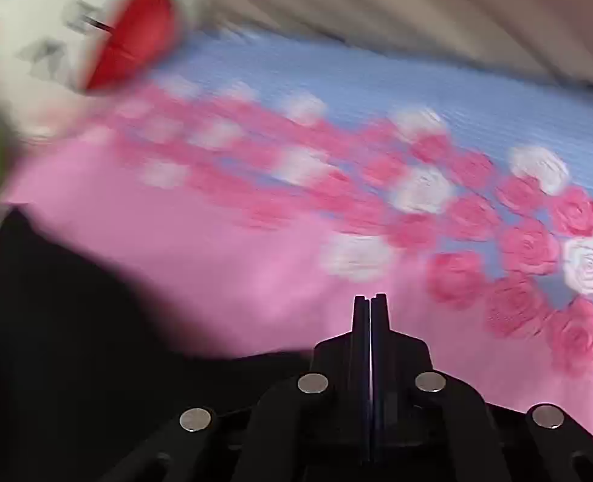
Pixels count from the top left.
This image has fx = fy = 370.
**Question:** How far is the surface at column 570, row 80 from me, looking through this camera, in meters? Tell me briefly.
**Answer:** Seen from the camera, the surface at column 570, row 80 lies at a depth of 0.225m.

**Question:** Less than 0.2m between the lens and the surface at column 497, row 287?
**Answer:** yep

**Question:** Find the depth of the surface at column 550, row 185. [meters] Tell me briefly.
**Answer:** Seen from the camera, the surface at column 550, row 185 lies at a depth of 0.186m.

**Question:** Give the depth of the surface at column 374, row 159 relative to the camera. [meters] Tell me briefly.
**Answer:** From the viewpoint of this photo, the surface at column 374, row 159 is 0.244m away.

